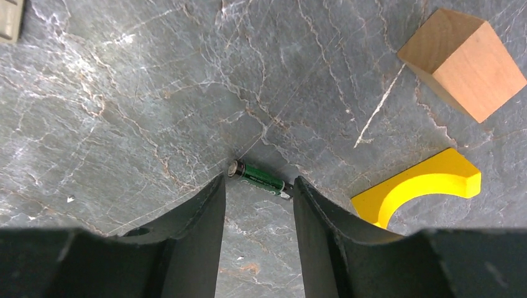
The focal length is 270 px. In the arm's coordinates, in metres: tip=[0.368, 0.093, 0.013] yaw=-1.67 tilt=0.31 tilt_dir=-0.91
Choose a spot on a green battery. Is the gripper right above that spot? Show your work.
Green battery: pixel (255, 177)
Spot straight below the gripper: (259, 180)
Offset right in the picture ≈ -0.003 m
Offset up in the picture ≈ 0.004 m
Picture right, in the arm's axes = (cos(yaw), sin(yaw)) = (cos(-1.67), sin(-1.67)) = (-0.099, -0.995)
Picture up, in the arm's axes = (-sin(yaw), cos(yaw)) = (0.995, -0.099)
Move = offset right × picture right + offset up × picture up = -0.003 × (-0.099, -0.995) + 0.004 × (0.995, -0.099) = (0.004, 0.003) m
New position = tip + move = (0.368, 0.093) + (0.004, 0.003) = (0.372, 0.096) m
Distance to move = √(0.004² + 0.003²) = 0.005 m
Lined up (within 0.02 m)? 0.005 < 0.02, so yes
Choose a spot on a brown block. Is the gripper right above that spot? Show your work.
Brown block: pixel (454, 53)
Spot straight below the gripper: (259, 180)
Offset right in the picture ≈ 0.072 m
Offset up in the picture ≈ 0.072 m
Picture right, in the arm's axes = (cos(yaw), sin(yaw)) = (cos(-1.67), sin(-1.67)) = (-0.099, -0.995)
Picture up, in the arm's axes = (-sin(yaw), cos(yaw)) = (0.995, -0.099)
Move = offset right × picture right + offset up × picture up = 0.072 × (-0.099, -0.995) + 0.072 × (0.995, -0.099) = (0.065, -0.079) m
New position = tip + move = (0.368, 0.093) + (0.065, -0.079) = (0.433, 0.014) m
Distance to move = √(0.065² + (-0.079)²) = 0.102 m
Lined up (within 0.02 m)? 0.102 ≥ 0.02, so no
